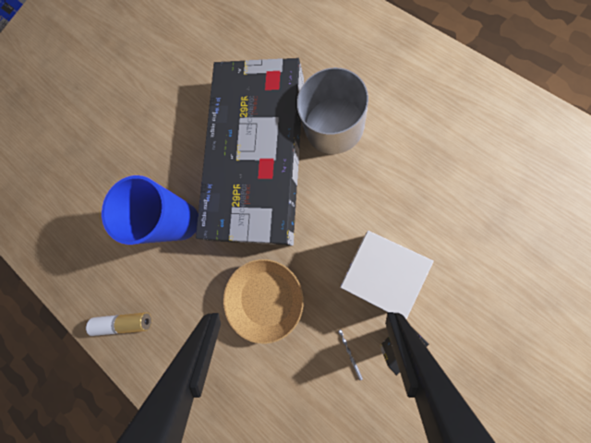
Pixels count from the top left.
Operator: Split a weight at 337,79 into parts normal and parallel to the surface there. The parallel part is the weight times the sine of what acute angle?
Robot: ~90 degrees
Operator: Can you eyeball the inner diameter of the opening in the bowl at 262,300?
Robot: ~8.5 centimetres
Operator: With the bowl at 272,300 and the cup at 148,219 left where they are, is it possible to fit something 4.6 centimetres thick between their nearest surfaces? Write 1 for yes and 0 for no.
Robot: 1
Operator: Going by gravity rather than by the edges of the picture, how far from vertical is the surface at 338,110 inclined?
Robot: ~90 degrees
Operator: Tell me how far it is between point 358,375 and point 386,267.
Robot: ~12.7 centimetres
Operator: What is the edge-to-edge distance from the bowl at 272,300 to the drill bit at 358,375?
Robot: ~4.6 centimetres
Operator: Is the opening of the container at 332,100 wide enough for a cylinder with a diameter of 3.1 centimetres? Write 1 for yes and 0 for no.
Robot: 1
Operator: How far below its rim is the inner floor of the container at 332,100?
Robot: ~5.6 centimetres
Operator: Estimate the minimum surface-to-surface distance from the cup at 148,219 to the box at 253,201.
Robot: ~1.4 centimetres
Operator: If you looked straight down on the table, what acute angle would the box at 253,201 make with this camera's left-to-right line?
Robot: ~86 degrees
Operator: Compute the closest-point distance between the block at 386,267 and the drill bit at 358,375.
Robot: ~4.5 centimetres
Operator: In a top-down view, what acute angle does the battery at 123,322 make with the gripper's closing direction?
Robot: ~6 degrees
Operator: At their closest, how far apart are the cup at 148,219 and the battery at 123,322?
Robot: ~8.8 centimetres
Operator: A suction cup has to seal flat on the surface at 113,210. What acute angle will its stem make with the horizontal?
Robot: ~7 degrees
